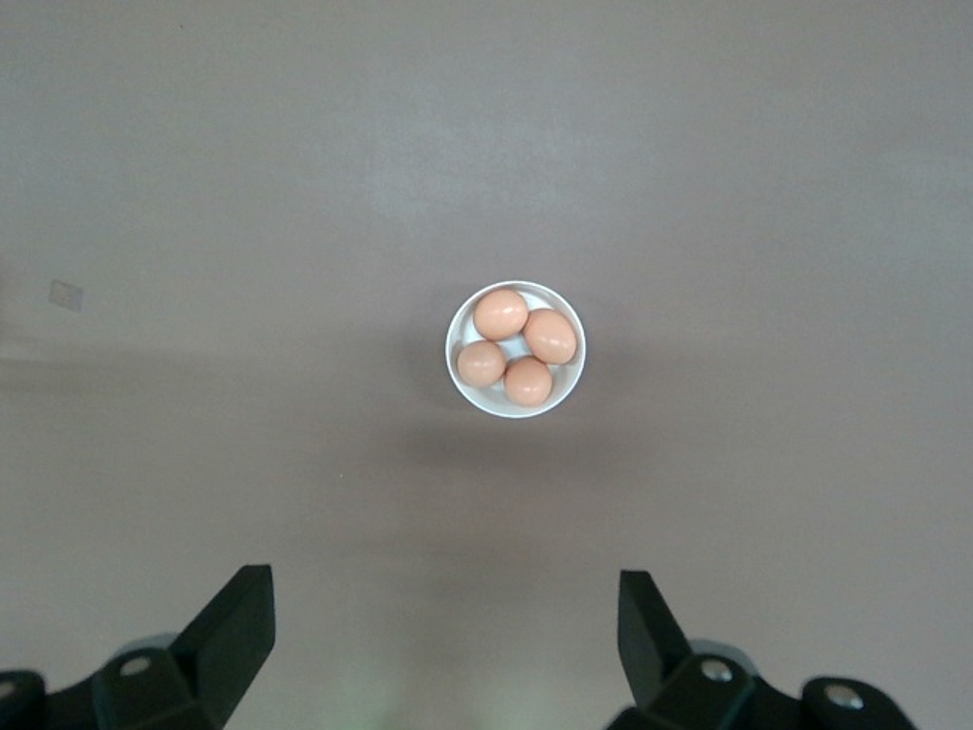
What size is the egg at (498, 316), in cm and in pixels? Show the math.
Physical span ≈ 4.7 cm
Edge pixels: (481, 334), (520, 295)
Apparent span = √((520 - 481)² + (334 - 295)²) = 55 px
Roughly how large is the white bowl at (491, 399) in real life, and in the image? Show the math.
Physical span ≈ 12.0 cm
Edge pixels: (446, 349), (584, 349)
Apparent span = 584 - 446 = 138 px
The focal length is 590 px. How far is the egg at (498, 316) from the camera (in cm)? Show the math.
Depth = focal length × physical span / apparent span = 590 × 4.7 / 55 = 50.4 cm
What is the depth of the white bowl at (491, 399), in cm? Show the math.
Depth = focal length × physical span / apparent span = 590 × 12.0 / 138 = 51.3 cm
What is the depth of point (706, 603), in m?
0.610
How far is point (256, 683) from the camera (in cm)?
63.4
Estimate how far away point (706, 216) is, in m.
0.523
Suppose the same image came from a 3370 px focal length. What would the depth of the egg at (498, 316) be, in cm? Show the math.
Depth = focal length × physical span / apparent span = 3370 × 4.7 / 55 = 288.0 cm
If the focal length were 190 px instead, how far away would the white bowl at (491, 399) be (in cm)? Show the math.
Depth = focal length × physical span / apparent span = 190 × 12.0 / 138 = 16.5 cm
